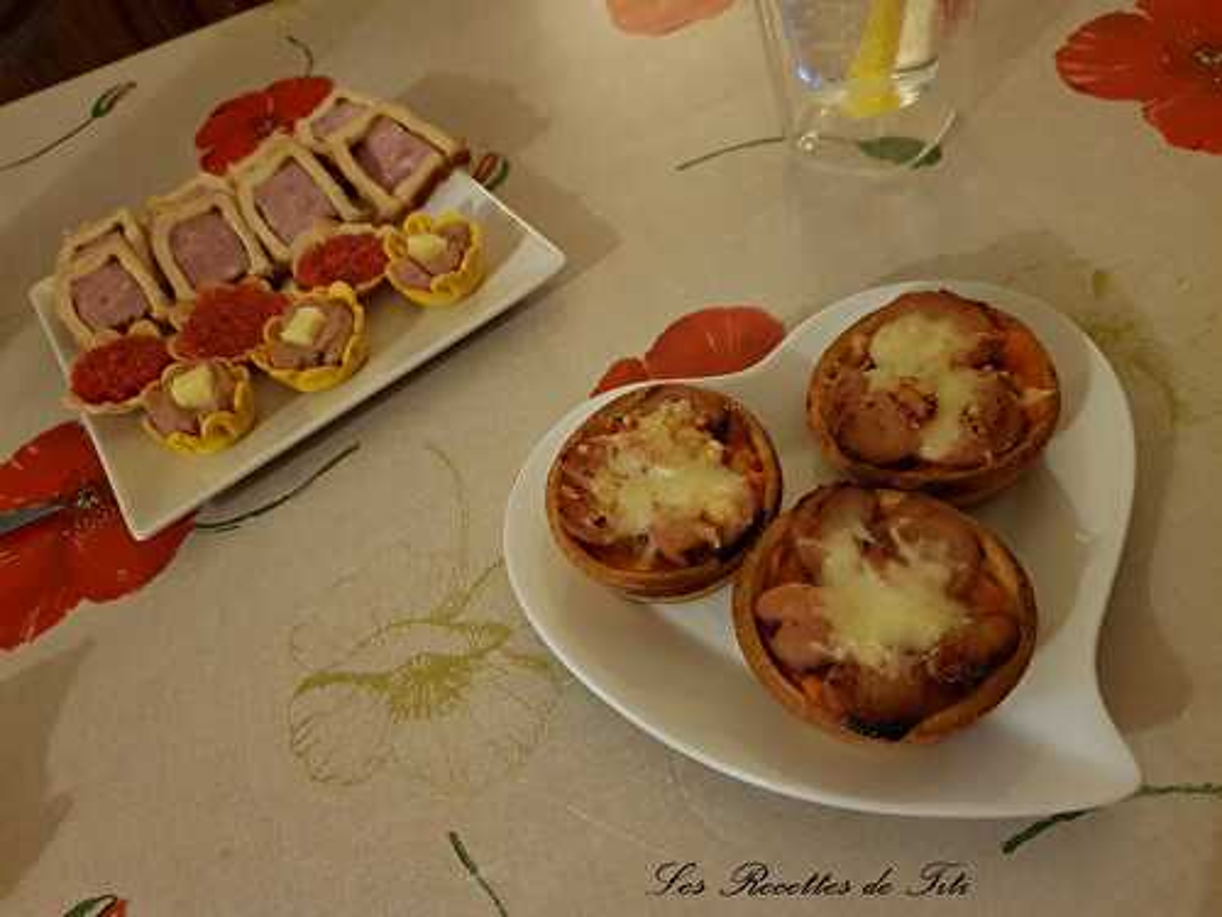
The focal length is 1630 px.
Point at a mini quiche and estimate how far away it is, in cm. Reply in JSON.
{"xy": [883, 615], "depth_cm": 50.8}
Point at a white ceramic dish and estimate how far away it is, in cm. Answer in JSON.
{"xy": [797, 756], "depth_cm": 51.7}
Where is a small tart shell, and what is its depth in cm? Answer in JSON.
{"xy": [810, 695], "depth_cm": 50.5}
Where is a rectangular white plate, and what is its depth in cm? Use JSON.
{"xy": [289, 412], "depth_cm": 66.9}
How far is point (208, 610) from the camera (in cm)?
62.0
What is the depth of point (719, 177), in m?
0.707
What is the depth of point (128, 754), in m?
0.586
